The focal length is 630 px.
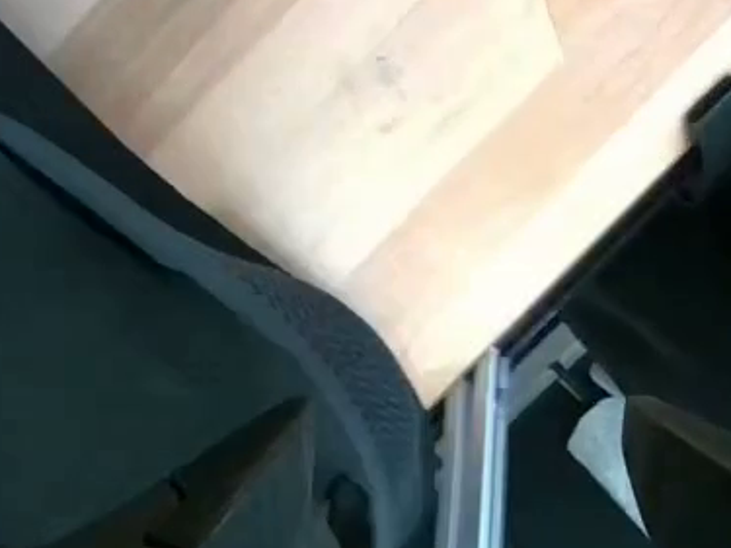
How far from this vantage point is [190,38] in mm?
128

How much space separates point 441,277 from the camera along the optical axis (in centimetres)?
21.4

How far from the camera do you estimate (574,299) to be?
0.266m

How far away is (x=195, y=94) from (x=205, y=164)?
0.053 ft

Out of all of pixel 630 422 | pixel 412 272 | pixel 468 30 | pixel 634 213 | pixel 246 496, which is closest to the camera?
pixel 246 496

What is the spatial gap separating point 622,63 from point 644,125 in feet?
0.109

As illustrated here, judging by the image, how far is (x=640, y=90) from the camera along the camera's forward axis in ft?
0.714

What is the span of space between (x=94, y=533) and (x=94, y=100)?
0.288ft

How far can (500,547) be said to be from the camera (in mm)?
226

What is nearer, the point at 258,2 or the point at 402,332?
the point at 258,2

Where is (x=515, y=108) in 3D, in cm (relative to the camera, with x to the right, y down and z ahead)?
(4.5, -4.9, 18.9)

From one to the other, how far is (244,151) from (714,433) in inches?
4.37

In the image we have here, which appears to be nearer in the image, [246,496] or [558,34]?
[246,496]

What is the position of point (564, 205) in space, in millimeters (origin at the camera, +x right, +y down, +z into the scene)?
(74, -25, 230)

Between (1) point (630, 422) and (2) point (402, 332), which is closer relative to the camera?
(1) point (630, 422)

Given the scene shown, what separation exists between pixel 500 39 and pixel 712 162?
13.1cm

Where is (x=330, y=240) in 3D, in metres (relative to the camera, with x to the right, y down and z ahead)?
(-0.009, -0.009, 0.177)

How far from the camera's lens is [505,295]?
242mm

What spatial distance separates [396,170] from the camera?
0.176 m

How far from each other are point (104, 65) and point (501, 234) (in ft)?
0.457

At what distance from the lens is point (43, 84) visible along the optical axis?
11.8 centimetres

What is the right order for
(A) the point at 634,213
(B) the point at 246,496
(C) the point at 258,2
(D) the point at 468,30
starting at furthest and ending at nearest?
(A) the point at 634,213 > (D) the point at 468,30 > (C) the point at 258,2 > (B) the point at 246,496

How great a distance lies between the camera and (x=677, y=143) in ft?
0.798
